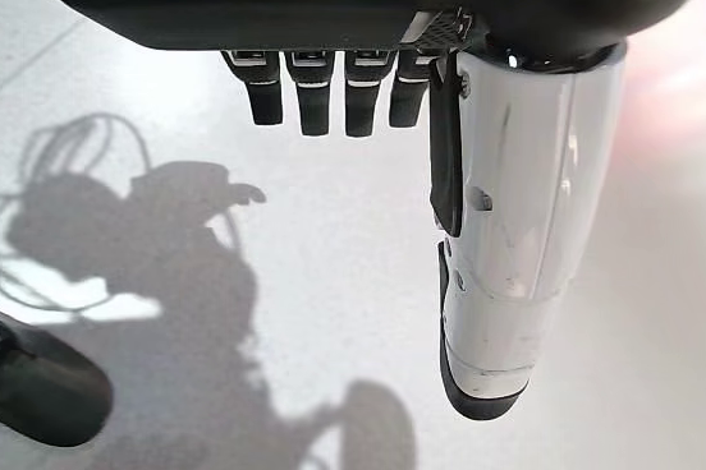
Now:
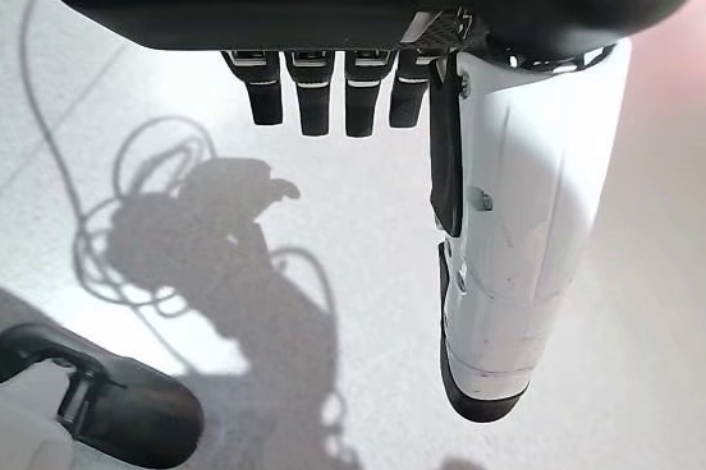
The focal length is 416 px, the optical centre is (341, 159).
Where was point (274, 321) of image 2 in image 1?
[200, 307]
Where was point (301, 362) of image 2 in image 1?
[221, 350]
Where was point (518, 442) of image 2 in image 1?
[427, 450]
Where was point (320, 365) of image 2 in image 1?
[241, 356]
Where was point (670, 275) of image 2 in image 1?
[588, 306]
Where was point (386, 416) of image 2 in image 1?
[301, 413]
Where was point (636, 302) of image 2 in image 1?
[554, 328]
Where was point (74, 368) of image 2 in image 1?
out of view
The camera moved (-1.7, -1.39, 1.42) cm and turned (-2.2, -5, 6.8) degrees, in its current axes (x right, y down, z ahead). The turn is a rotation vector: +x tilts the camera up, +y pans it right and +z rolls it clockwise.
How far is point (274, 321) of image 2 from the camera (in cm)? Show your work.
Match in image 1: (200, 307)
Lens distortion: small
With the camera's turn undone = (200, 307) rotated by (2.2, 5, -6.8) degrees = (258, 299)
Parallax in y = 299 - 321 = -22 px
Pixels from centre = 299 - 159 = 140 px
Depth = (focal length * move down - pixels from centre * move ahead) / parallax = (416 * (-1.39) - 140 * 1.42) / (-22) = (-578.24 - 198.8) / (-22) = -777.04 / (-22) = 35.3 cm
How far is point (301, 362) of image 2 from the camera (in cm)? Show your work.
Match in image 1: (221, 350)
Lens distortion: small
With the camera's turn undone = (221, 350) rotated by (2.2, 5, -6.8) degrees = (283, 338)
Parallax in y = 338 - 362 = -24 px
Pixels from centre = 338 - 159 = 179 px
Depth = (focal length * move down - pixels from centre * move ahead) / parallax = (416 * (-1.39) - 179 * 1.42) / (-24) = (-578.24 - 254.18) / (-24) = -832.42 / (-24) = 34.7 cm
